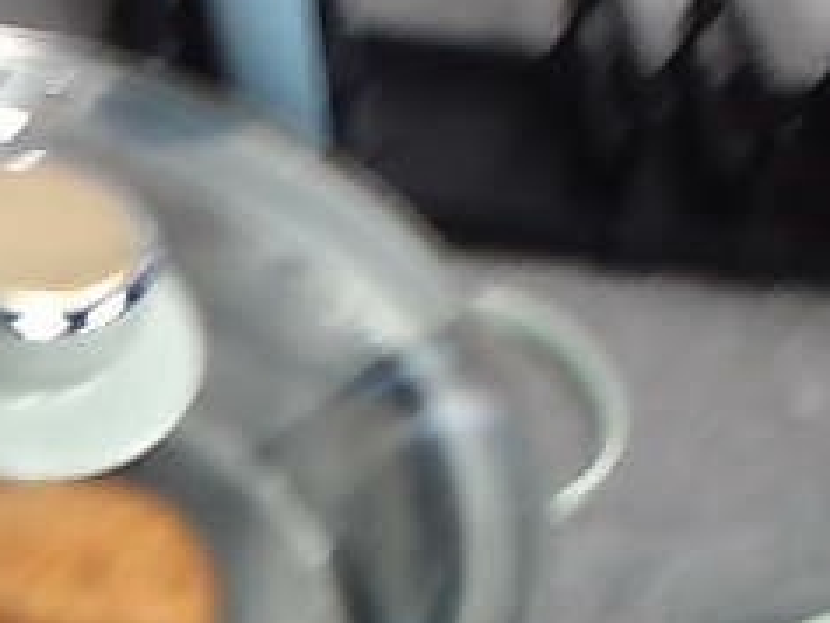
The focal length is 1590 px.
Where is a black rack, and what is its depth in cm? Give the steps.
Location: (702, 162)
Edges: (713, 271), (747, 10)
Span in pixels = √((747 - 713)² + (271 - 10)²) = 263 px
Actual span ≈ 10.3 cm
Depth = focal length · actual span / span in pixels = 1590 · 10.3 / 263 = 62.3 cm
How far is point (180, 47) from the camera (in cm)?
56.1
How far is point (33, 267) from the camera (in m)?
0.288
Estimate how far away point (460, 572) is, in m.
0.359
